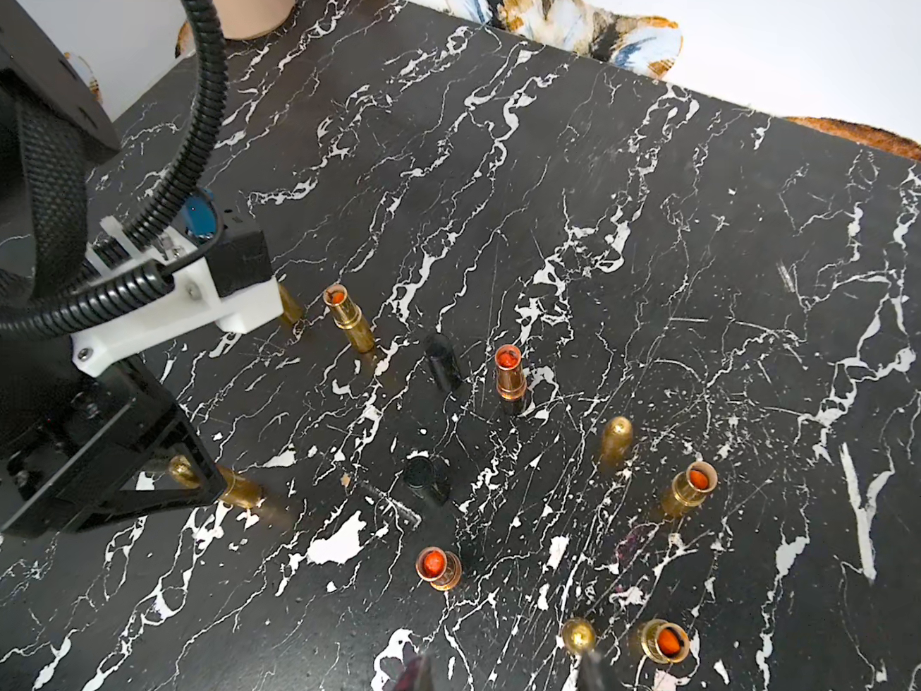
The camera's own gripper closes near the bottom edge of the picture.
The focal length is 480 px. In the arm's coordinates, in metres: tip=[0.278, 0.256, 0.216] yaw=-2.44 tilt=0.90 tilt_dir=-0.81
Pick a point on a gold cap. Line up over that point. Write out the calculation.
Gold cap: pixel (579, 634)
Where the gripper would land: (534, 654)
Error right in the picture ≈ 0.024 m
Error up in the picture ≈ 0.010 m
Picture right, in the arm's axes = (cos(yaw), sin(yaw)) = (cos(-2.44), sin(-2.44)) = (-0.764, -0.645)
Picture up, in the arm's axes = (-sin(yaw), cos(yaw)) = (0.645, -0.764)
Move = error right · picture right + error up · picture up = 0.024 · (-0.764, -0.645) + 0.010 · (0.645, -0.764) = (-0.012, -0.023) m
Target = tip + move = (0.278, 0.256) + (-0.012, -0.023) = (0.266, 0.233) m
Length of the move = √((-0.012)² + (-0.023)²) = 0.026 m
Already lined up (within 0.02 m)? 0.026 ≥ 0.02, so no
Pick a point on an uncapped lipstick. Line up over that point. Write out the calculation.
Uncapped lipstick: pixel (663, 641)
Where the gripper would land: (534, 654)
Error right in the picture ≈ 0.063 m
Error up in the picture ≈ 0.007 m
Picture right, in the arm's axes = (cos(yaw), sin(yaw)) = (cos(-2.44), sin(-2.44)) = (-0.764, -0.645)
Picture up, in the arm's axes = (-sin(yaw), cos(yaw)) = (0.645, -0.764)
Move = error right · picture right + error up · picture up = 0.063 · (-0.764, -0.645) + 0.007 · (0.645, -0.764) = (-0.044, -0.046) m
Target = tip + move = (0.278, 0.256) + (-0.044, -0.046) = (0.234, 0.210) m
Length of the move = √((-0.044)² + (-0.046)²) = 0.064 m
Already lined up (within 0.02 m)? 0.064 ≥ 0.02, so no
